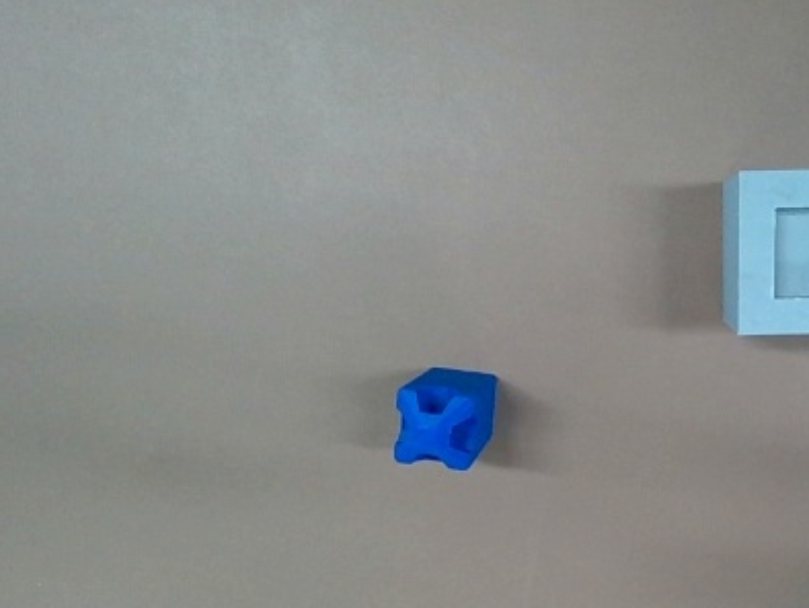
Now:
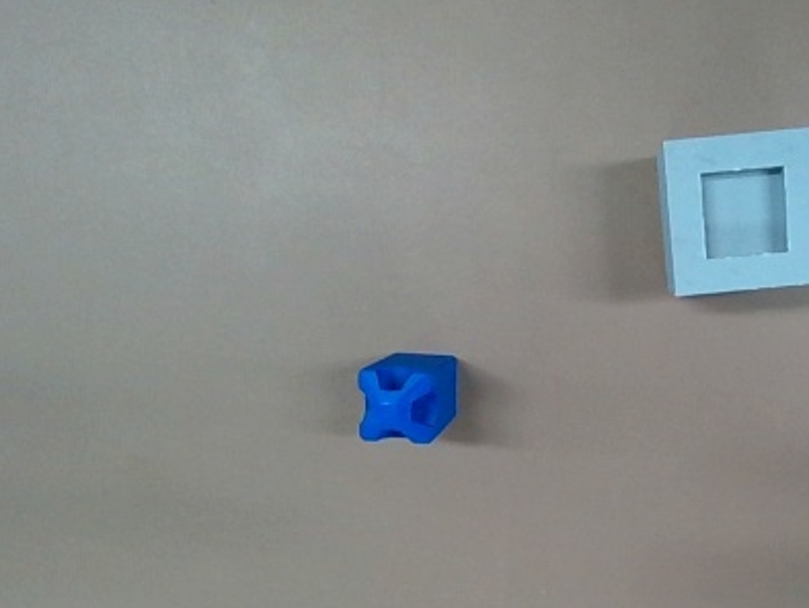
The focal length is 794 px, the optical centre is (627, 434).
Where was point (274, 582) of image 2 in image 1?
[289, 593]
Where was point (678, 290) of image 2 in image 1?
[742, 329]
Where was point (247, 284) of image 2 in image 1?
[283, 285]
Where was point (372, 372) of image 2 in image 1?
[412, 392]
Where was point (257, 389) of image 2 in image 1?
[286, 394]
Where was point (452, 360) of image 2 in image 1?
[493, 380]
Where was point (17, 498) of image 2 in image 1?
[29, 488]
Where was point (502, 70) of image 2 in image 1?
[568, 80]
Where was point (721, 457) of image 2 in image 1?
[764, 498]
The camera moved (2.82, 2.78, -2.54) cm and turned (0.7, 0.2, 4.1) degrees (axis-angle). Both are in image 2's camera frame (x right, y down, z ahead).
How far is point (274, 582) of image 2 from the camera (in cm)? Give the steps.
Same point in image 1: (289, 593)
Lens distortion: small
Without the rotation = (289, 593) rotated by (-0.7, -0.2, -4.1) degrees = (297, 627)
Parallax in y = 627 - 582 = 45 px
Pixels from centre = 627 - 434 = 193 px
Depth = (focal length * move down - pixels from centre * move ahead) / parallax = (794 * 2.78 - 193 * (-2.54)) / 45 = (2207.32 - (-490.22)) / 45 = 2697.54 / 45 = 59.9 cm
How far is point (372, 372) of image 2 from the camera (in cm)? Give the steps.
Same point in image 1: (412, 392)
Lens distortion: small
Without the rotation = (412, 392) rotated by (-0.7, -0.2, -4.1) degrees = (407, 417)
Parallax in y = 417 - 372 = 45 px
Pixels from centre = 417 - 434 = -17 px
Depth = (focal length * move down - pixels from centre * move ahead) / parallax = (794 * 2.78 - (-17) * (-2.54)) / 45 = (2207.32 - 43.18) / 45 = 2164.14 / 45 = 48.1 cm
